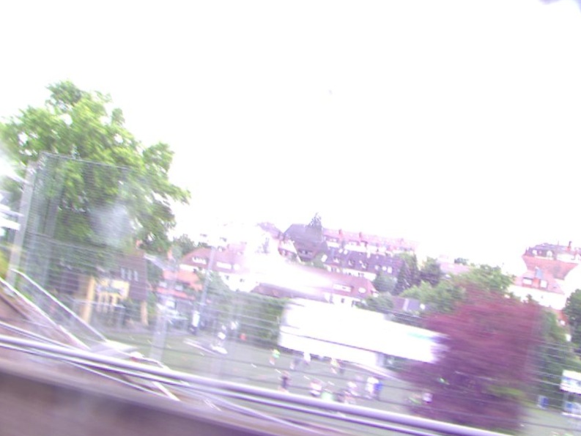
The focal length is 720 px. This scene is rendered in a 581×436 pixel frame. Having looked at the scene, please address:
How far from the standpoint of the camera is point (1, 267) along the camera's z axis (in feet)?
91.6

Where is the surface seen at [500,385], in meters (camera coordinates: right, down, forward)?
(5.92, 4.49, 19.49)

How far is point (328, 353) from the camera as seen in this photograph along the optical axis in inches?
951

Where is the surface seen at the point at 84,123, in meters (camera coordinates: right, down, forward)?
(-14.86, -6.42, 56.48)

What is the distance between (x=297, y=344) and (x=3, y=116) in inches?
1670

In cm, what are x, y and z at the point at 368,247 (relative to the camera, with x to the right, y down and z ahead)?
(265, 96, 2434)

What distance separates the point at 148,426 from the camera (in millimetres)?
22361

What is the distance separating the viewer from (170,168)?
6608 centimetres

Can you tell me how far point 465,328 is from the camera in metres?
20.8

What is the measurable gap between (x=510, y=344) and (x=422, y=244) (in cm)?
449

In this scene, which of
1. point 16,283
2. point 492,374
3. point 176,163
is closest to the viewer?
point 492,374

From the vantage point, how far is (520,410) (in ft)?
72.5

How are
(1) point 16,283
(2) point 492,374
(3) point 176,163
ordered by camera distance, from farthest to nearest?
(3) point 176,163
(1) point 16,283
(2) point 492,374

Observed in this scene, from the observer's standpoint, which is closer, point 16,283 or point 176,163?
point 16,283

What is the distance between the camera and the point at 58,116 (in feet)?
188

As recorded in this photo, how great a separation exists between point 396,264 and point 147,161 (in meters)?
46.5

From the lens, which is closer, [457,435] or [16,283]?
[457,435]

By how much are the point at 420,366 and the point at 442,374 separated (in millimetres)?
752

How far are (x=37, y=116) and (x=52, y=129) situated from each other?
67.8 inches

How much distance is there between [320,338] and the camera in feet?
79.6

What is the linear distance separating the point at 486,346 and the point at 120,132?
1786 inches

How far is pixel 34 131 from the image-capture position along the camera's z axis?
60.1 meters
